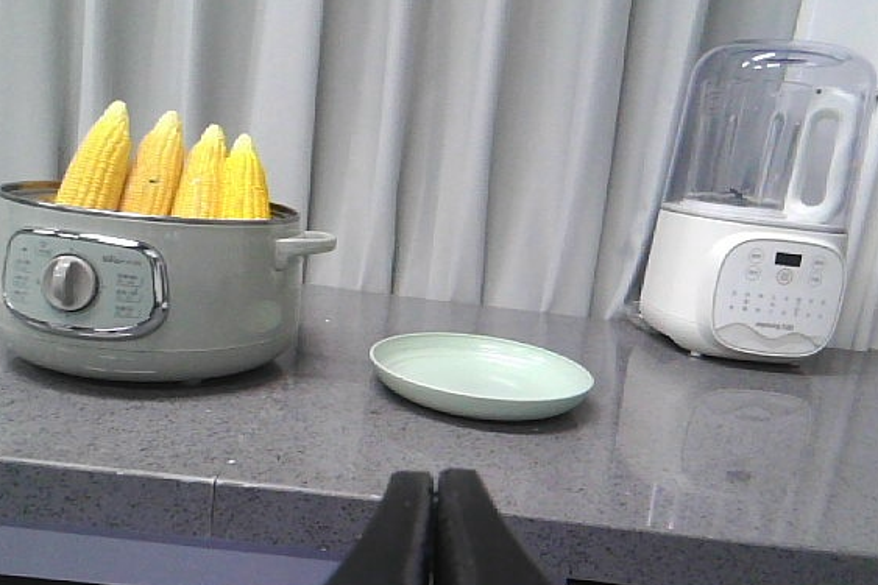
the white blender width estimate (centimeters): 21.5
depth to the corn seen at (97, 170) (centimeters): 67.7
